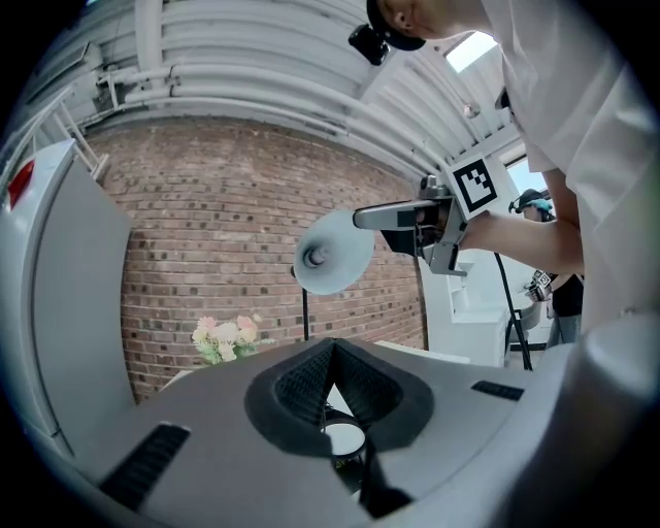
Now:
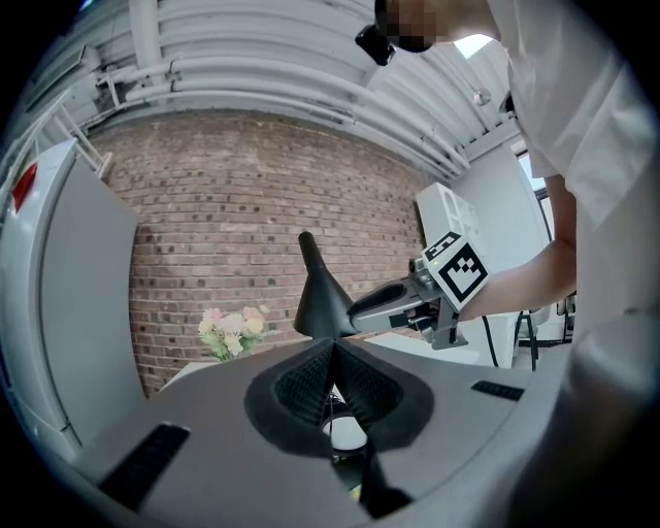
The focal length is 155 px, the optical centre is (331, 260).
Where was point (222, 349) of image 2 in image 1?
[216, 357]
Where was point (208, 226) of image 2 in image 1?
[202, 234]
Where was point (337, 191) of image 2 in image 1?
[330, 202]
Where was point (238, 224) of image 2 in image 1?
[232, 232]
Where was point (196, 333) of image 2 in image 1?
[188, 341]
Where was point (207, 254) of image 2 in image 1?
[200, 262]
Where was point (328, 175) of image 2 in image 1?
[321, 186]
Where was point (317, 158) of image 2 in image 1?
[310, 169]
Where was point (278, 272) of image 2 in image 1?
[271, 281]
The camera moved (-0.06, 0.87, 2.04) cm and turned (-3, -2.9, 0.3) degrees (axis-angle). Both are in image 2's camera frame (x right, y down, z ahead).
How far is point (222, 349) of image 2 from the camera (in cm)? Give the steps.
In image 1: (216, 357)
Lens distortion: too large to triangulate
Depth by eye ≈ 35.2 cm
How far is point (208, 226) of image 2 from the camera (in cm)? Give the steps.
In image 1: (202, 234)
Lens distortion: too large to triangulate
Depth by eye ≈ 79.3 cm
